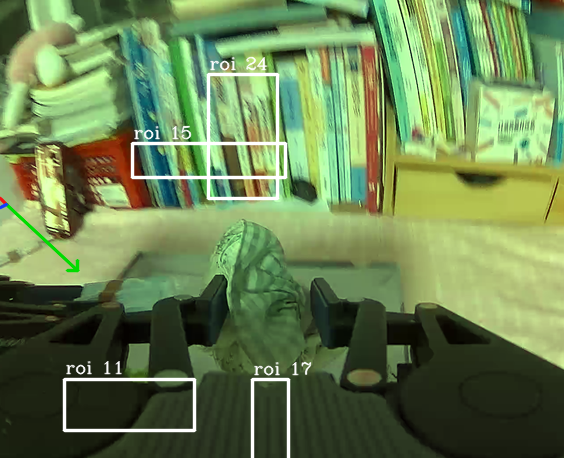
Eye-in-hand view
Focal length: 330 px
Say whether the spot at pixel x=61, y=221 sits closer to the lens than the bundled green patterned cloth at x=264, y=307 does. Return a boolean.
false

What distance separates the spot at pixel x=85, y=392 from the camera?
Approximately 1.9 in.

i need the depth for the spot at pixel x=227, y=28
The depth is 14.1 in.

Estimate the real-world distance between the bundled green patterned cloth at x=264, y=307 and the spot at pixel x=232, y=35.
Straight line: 14.7 in.

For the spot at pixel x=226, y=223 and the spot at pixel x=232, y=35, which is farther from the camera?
The spot at pixel x=226, y=223, I'd say.

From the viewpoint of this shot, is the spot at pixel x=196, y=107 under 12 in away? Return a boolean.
false

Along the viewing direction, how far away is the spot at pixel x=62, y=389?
1.8 in or so.

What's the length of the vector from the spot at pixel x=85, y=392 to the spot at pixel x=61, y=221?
20.9 in or so.

